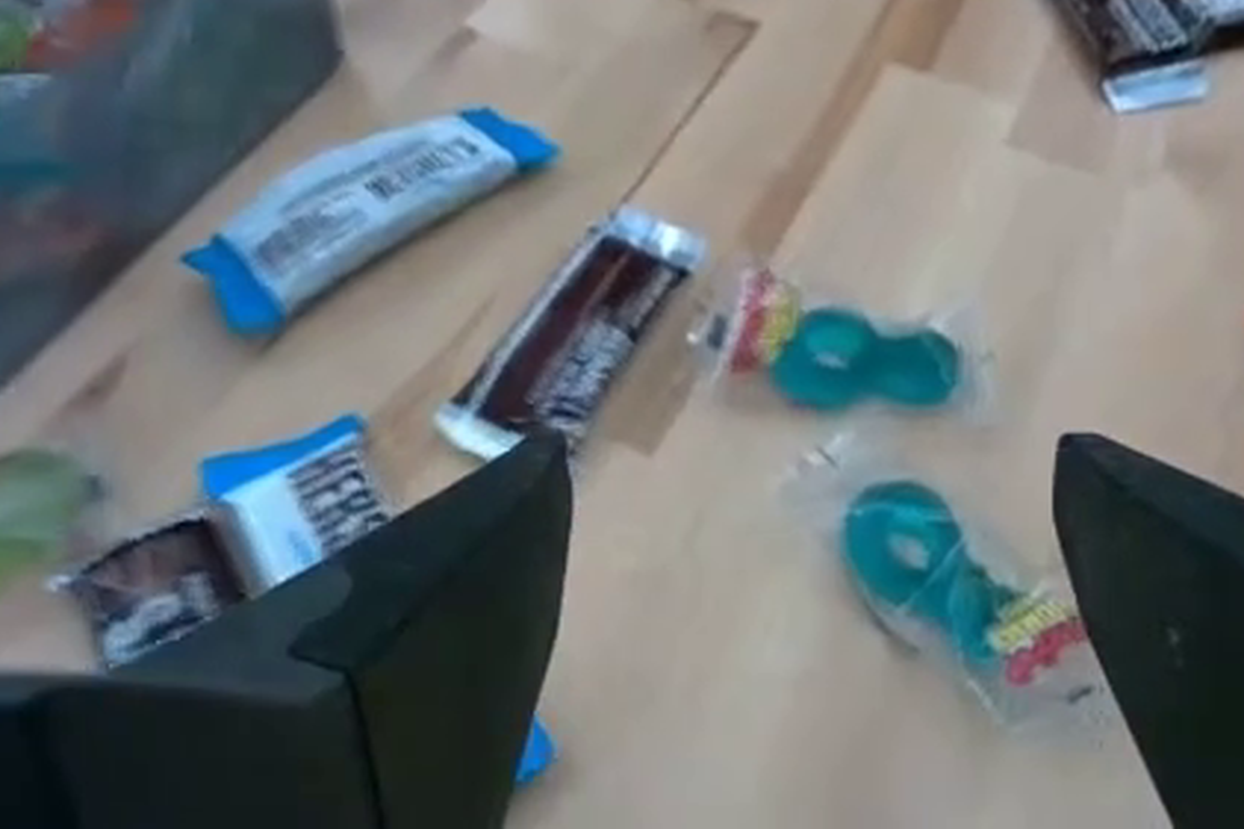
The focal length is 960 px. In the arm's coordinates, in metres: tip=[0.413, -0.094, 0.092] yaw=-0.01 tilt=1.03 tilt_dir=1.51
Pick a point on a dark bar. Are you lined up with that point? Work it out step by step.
Dark bar: at (579, 328)
Where the gripper would land if it went straight down: (751, 717)
Error right in the image ≈ -0.040 m
Error up in the image ≈ 0.085 m
Image right, in the arm's axes = (cos(yaw), sin(yaw)) = (cos(-0.01), sin(-0.01)) = (1.000, -0.010)
Image up, in the arm's axes = (-sin(yaw), cos(yaw)) = (0.010, 1.000)
Move = error right × image right + error up × image up = -0.040 × (1.000, -0.010) + 0.085 × (0.010, 1.000) = (-0.039, 0.085) m
New position = tip + move = (0.413, -0.094) + (-0.039, 0.085) = (0.374, -0.009) m
Length of the move = √((-0.039)² + 0.085²) = 0.094 m
Lined up (within 0.02 m)? 0.094 ≥ 0.02, so no
